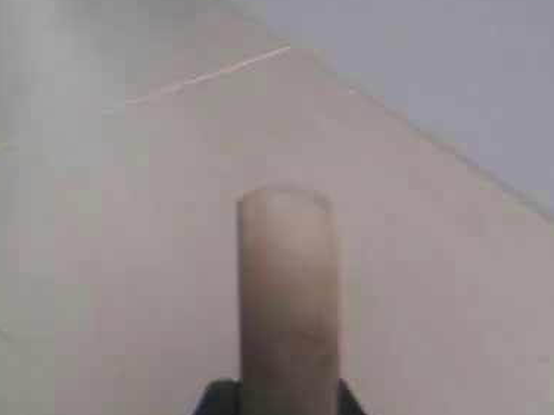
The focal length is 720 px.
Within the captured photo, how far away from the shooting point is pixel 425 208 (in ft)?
1.666

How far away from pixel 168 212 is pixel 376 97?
0.218 meters

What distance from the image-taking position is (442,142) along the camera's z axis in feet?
1.851

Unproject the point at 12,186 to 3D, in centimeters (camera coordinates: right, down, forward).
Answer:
(-25.3, -2.0, 69.5)

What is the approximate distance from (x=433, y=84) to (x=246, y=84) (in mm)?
293

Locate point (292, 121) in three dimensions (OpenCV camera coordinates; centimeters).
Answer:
(1.4, -8.0, 68.0)

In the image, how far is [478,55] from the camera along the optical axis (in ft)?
1.532

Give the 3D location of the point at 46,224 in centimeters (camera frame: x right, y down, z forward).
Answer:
(-19.5, 1.4, 61.2)

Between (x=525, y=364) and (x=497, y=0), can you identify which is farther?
(x=497, y=0)

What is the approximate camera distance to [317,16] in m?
0.729

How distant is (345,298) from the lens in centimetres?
44.0

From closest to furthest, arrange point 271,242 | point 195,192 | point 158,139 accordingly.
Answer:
point 271,242 < point 195,192 < point 158,139

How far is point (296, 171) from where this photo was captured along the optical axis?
59.4cm

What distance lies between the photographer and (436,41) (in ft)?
1.686

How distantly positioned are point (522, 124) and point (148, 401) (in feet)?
0.905

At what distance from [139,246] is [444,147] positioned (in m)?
0.246

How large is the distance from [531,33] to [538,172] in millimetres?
89

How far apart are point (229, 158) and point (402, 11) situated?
19.5 centimetres

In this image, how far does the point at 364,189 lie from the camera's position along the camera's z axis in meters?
0.548

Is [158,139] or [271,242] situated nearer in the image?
[271,242]

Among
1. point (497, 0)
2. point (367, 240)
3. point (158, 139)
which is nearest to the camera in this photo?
point (497, 0)

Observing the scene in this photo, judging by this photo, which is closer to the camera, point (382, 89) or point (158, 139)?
point (382, 89)

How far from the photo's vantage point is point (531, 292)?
411mm
